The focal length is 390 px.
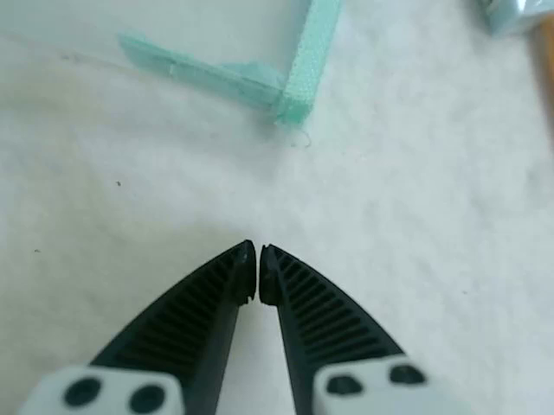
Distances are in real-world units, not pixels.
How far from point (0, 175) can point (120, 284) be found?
67 millimetres

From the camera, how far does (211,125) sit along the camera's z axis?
7.01 inches

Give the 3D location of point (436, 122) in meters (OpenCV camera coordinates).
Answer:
(0.075, -0.043, 0.195)

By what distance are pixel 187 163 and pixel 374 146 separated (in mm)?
89

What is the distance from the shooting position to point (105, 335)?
0.159 metres

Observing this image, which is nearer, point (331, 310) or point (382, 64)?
point (331, 310)

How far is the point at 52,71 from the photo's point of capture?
17.1 cm

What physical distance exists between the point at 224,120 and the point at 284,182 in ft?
0.130

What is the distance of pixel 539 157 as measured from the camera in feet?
0.656

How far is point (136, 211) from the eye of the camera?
0.549 ft

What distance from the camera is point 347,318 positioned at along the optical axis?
0.101 metres

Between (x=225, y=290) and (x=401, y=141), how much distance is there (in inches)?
4.82

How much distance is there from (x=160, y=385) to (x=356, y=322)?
1.92 inches

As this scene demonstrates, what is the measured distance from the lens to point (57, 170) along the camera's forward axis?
166 millimetres

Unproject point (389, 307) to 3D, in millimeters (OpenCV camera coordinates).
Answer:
(47, 46, 179)

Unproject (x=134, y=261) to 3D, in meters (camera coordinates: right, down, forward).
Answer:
(-0.064, 0.023, 0.164)

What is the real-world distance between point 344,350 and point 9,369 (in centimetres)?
14.0

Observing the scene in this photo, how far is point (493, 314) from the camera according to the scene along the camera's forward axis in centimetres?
18.6

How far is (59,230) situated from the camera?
162mm

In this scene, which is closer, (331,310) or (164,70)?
(331,310)

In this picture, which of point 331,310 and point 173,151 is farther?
point 173,151
